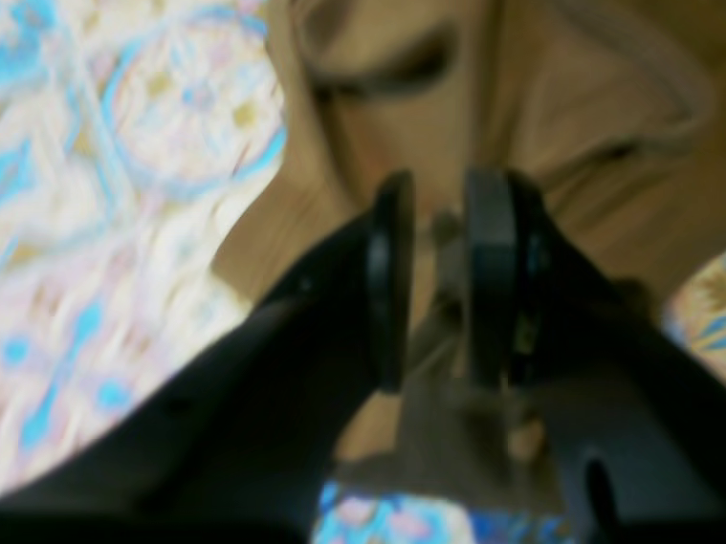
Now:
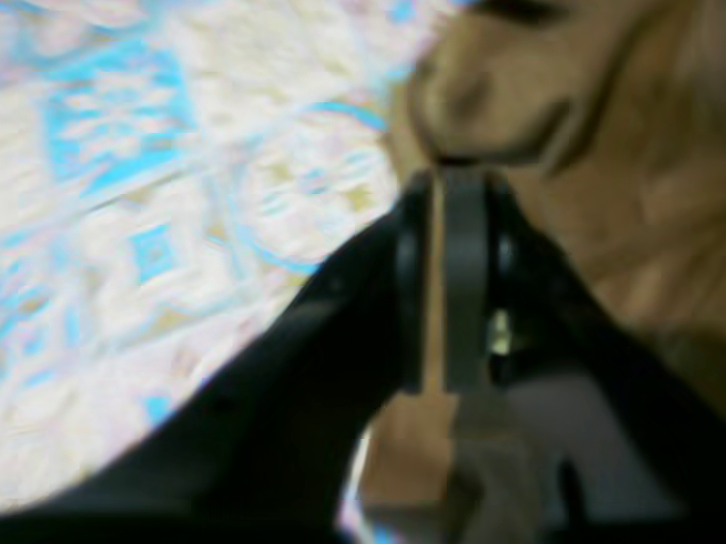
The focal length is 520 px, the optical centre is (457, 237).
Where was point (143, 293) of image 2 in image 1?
out of view
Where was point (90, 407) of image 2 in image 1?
out of view
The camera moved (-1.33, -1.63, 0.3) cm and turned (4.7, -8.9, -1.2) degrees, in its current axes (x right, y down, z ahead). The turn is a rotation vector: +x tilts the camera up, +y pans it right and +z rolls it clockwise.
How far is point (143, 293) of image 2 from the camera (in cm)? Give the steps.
Same point in image 1: out of view, so can't triangulate
Depth: about 24.9 cm
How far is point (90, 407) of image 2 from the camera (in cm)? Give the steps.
Same point in image 1: out of view, so can't triangulate
Depth: about 23.6 cm
